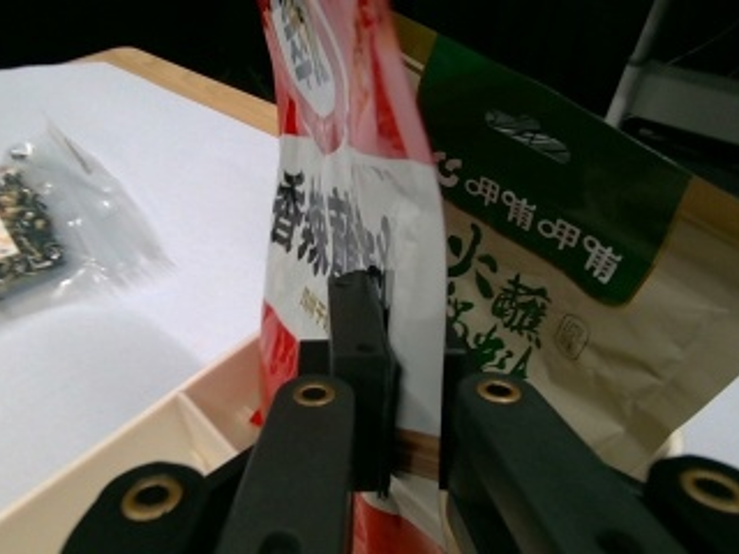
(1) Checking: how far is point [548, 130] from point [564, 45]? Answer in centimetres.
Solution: 198.5
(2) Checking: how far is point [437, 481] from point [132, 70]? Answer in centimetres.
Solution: 64.4
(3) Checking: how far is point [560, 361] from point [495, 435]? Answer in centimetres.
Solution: 10.0
